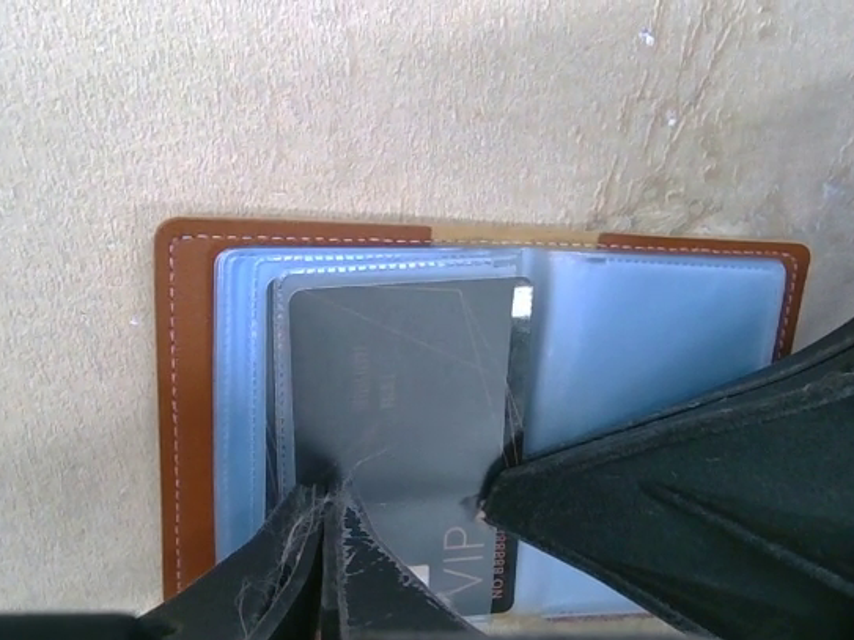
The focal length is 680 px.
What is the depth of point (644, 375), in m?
0.166
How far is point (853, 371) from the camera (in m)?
0.115
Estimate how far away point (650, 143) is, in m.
0.161
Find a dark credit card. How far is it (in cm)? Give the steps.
Location: (401, 349)
Opposite edges: (294, 446), (510, 446)
Apparent size = 510 - 294 = 216 px
Actual size ≈ 5.1 cm
Depth = focal length · actual size / apparent size = 680 · 5.1 / 216 = 16.1 cm
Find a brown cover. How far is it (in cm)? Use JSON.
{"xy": [194, 239], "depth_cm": 13.9}
